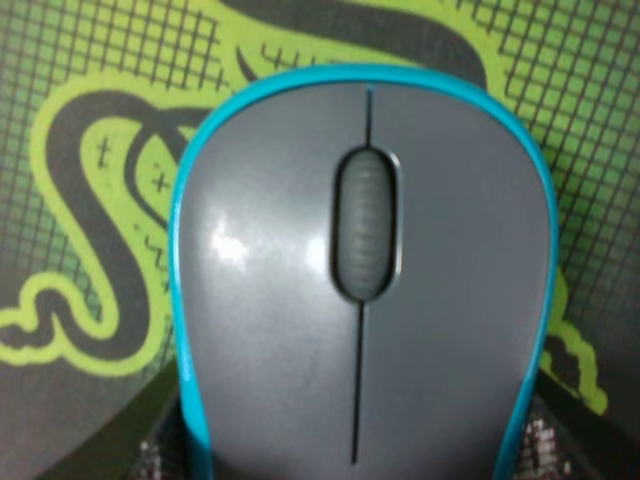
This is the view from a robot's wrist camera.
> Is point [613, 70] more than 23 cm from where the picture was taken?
No.
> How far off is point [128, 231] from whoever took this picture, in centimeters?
13.7 cm.
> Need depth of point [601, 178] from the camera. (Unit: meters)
0.124 m.
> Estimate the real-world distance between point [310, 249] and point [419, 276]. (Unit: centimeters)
1.7 cm.
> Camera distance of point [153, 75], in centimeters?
13.0 cm.
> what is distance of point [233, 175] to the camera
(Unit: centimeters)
9.3 cm.
